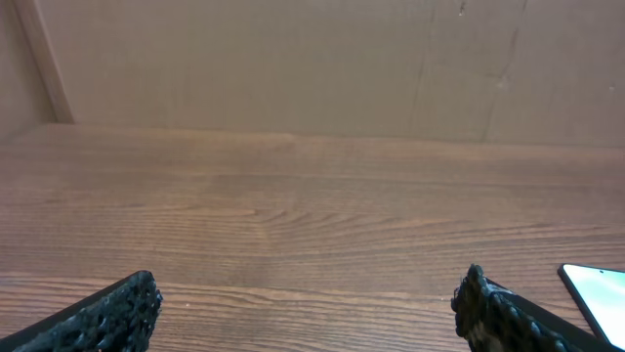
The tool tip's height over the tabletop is 16.8 cm.
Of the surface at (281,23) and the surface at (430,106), the surface at (281,23) is higher.
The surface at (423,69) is 12.8 cm above the tabletop.
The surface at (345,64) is 13.1 cm above the tabletop.
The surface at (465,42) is 17.5 cm above the tabletop.
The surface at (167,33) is 17.6 cm above the tabletop.
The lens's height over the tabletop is 24.6 cm.
